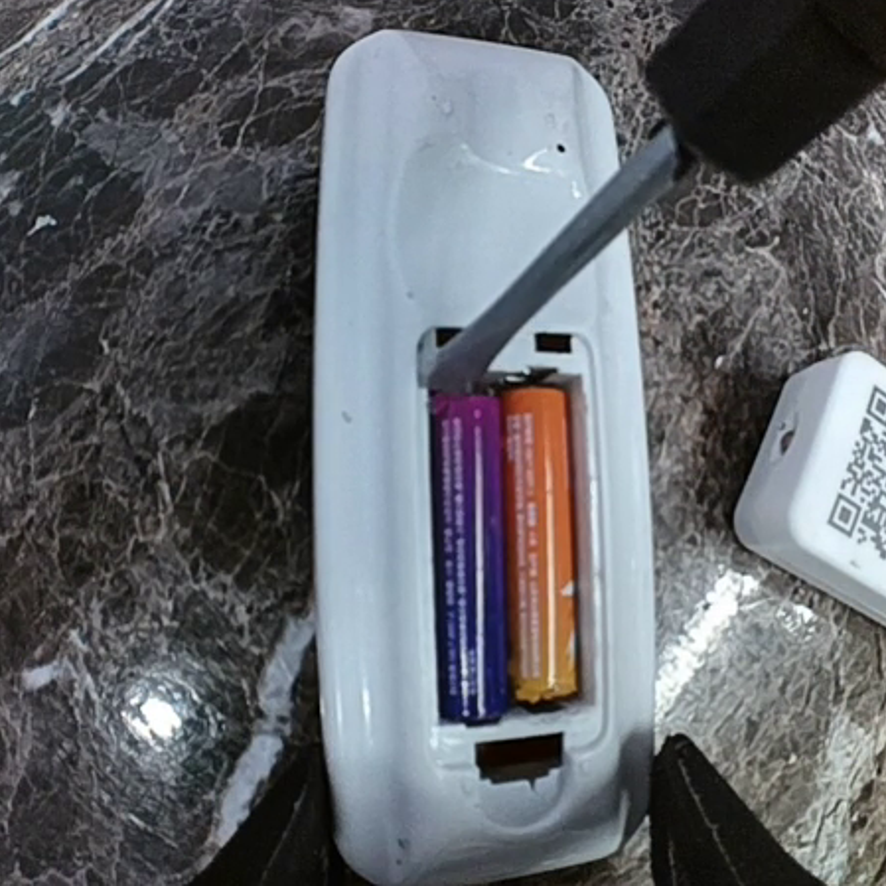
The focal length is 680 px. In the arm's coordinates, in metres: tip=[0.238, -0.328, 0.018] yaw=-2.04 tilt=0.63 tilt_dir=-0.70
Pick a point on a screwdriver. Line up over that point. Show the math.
Screwdriver: at (812, 22)
Spot straight below the gripper: (498, 773)
Offset right in the picture ≈ 0.007 m
Offset up in the picture ≈ 0.063 m
Picture right, in the arm's axes = (cos(yaw), sin(yaw)) = (cos(-2.04), sin(-2.04)) = (-0.452, -0.892)
Picture up, in the arm's axes = (-sin(yaw), cos(yaw)) = (0.892, -0.452)
Move = offset right × picture right + offset up × picture up = 0.007 × (-0.452, -0.892) + 0.063 × (0.892, -0.452) = (0.053, -0.035) m
Goal = tip + move = (0.238, -0.328) + (0.053, -0.035) = (0.291, -0.363) m
Distance to move = √(0.053² + (-0.035)²) = 0.064 m
Lined up before the move (within 0.02 m)? 0.064 ≥ 0.02, so no
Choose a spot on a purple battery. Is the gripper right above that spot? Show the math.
Purple battery: at (470, 565)
Spot straight below the gripper: (498, 773)
Offset right in the picture ≈ -0.006 m
Offset up in the picture ≈ 0.033 m
Picture right, in the arm's axes = (cos(yaw), sin(yaw)) = (cos(-2.04), sin(-2.04)) = (-0.452, -0.892)
Picture up, in the arm's axes = (-sin(yaw), cos(yaw)) = (0.892, -0.452)
Move = offset right × picture right + offset up × picture up = -0.006 × (-0.452, -0.892) + 0.033 × (0.892, -0.452) = (0.032, -0.010) m
Goal = tip + move = (0.238, -0.328) + (0.032, -0.010) = (0.270, -0.338) m
Distance to move = √(0.032² + (-0.010)²) = 0.034 m
Lined up (within 0.02 m)? 0.034 ≥ 0.02, so no
